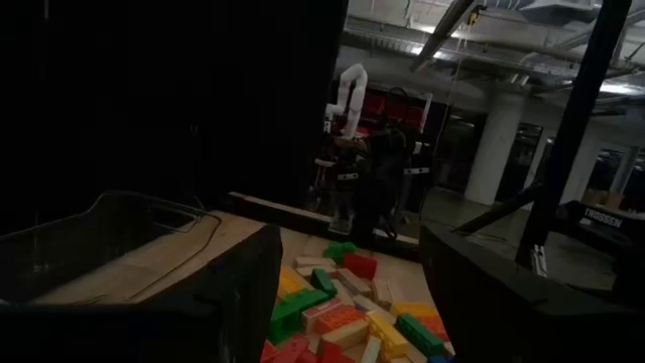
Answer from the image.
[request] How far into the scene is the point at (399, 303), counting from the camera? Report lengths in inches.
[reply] Around 20.1 in
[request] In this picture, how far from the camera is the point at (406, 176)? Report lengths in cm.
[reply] Around 64.0 cm
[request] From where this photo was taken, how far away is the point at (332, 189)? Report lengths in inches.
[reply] Around 26.6 in
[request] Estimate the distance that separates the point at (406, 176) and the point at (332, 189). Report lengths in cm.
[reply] Around 15.2 cm
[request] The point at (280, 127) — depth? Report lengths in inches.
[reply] Around 56.4 in
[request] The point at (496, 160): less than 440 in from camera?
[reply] Yes
